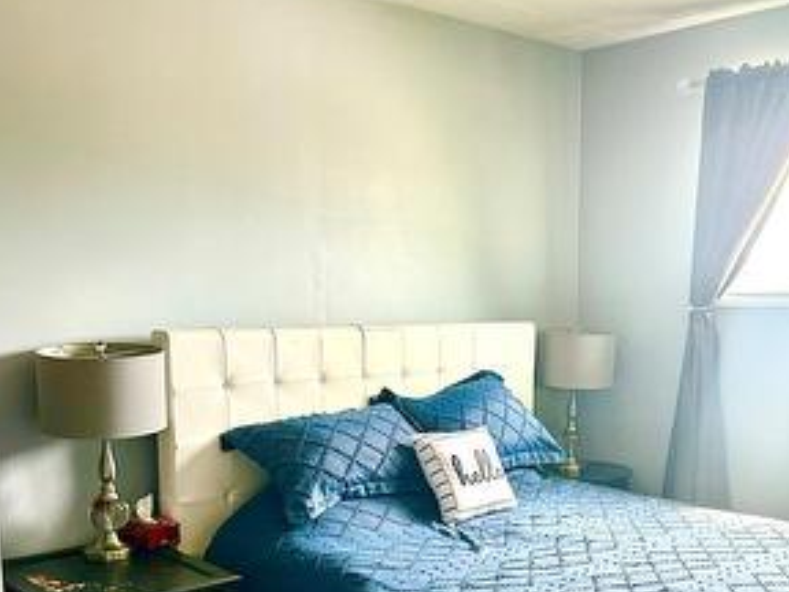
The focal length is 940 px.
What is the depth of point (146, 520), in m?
2.933
